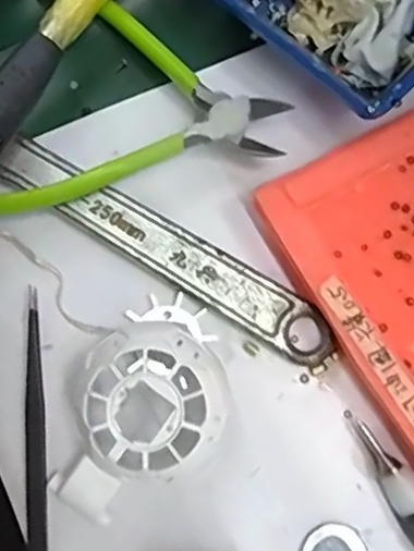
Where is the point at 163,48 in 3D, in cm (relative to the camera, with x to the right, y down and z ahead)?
(-2.1, -11.1, 30.8)

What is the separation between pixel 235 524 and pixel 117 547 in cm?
4.8

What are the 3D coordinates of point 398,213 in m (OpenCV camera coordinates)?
(0.084, -0.028, 0.289)

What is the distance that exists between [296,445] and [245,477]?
0.025 metres

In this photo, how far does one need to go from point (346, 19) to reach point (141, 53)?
10.1 centimetres

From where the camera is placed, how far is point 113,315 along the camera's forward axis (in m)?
0.289

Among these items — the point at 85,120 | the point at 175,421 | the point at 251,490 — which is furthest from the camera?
the point at 85,120

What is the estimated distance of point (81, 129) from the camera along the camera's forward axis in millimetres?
309

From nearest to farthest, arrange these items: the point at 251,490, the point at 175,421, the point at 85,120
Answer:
the point at 175,421 → the point at 251,490 → the point at 85,120

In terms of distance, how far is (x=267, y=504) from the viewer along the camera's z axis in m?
0.275

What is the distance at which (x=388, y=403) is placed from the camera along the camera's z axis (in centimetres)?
26.0

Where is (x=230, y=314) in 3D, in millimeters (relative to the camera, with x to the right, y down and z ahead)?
(10, 16, 285)

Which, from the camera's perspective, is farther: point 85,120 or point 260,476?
point 85,120

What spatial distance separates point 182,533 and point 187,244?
0.118m

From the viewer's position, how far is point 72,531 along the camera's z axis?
26.7 centimetres

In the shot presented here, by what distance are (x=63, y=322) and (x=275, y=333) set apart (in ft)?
0.305

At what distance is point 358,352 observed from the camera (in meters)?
0.262

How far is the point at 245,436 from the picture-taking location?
0.280m

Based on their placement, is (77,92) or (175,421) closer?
(175,421)

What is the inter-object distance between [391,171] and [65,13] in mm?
162

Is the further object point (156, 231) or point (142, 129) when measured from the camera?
point (142, 129)

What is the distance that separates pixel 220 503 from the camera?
0.893 feet

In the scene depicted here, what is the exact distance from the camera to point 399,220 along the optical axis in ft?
0.947
